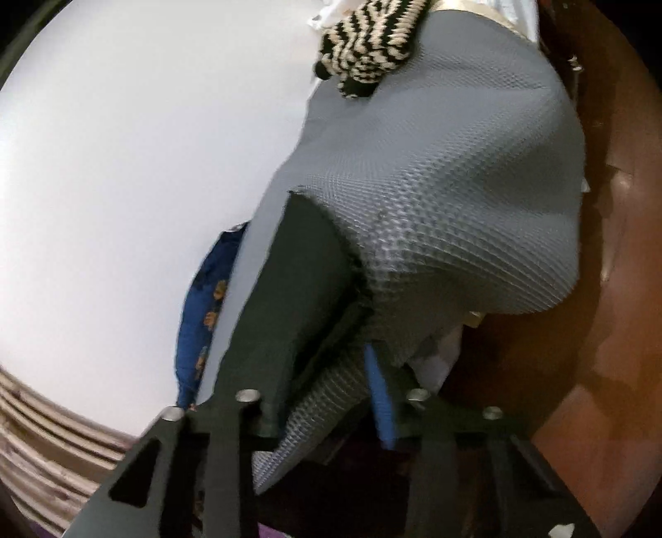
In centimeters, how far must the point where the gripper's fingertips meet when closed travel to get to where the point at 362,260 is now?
5.1

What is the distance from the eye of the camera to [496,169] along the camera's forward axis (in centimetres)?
12.6

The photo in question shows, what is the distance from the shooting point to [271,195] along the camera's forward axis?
0.53 meters

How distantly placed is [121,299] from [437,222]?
0.96 m

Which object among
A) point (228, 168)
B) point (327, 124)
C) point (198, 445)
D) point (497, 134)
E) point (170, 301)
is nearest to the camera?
point (198, 445)

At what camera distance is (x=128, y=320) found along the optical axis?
27.85 inches

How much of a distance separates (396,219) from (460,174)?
0.173ft

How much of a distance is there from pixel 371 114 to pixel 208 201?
523 millimetres

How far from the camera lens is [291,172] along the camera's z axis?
1.463 ft

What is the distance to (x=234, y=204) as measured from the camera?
2.193ft

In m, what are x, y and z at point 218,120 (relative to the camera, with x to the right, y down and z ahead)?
(-0.304, -0.441, 0.546)

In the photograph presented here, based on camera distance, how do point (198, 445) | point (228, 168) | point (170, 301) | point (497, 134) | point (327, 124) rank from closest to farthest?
point (198, 445) < point (497, 134) < point (327, 124) < point (228, 168) < point (170, 301)

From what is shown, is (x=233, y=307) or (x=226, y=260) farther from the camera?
(x=226, y=260)

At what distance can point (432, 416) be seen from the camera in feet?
0.20

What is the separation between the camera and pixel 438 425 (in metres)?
0.06

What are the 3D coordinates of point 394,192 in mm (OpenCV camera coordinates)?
(38, -51, 136)

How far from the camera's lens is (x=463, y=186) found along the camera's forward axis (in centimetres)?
12.8

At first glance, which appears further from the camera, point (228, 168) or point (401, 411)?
point (228, 168)

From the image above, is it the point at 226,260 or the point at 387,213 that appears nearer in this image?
the point at 387,213

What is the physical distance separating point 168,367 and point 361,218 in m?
1.04

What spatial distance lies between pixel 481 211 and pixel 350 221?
8.4cm

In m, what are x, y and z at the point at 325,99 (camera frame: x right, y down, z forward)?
(-0.009, -0.436, 0.499)

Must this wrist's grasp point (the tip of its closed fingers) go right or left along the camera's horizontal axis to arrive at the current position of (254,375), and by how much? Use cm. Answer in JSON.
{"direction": "left", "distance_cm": 2.9}

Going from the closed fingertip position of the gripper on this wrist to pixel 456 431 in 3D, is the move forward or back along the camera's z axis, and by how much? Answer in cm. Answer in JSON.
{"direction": "back", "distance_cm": 7.4}

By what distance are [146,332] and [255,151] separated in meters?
0.74

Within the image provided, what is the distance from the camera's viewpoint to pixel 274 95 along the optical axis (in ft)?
1.83

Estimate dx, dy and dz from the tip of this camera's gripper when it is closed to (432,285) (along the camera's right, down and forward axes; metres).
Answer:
(0.055, -0.034, 0.001)
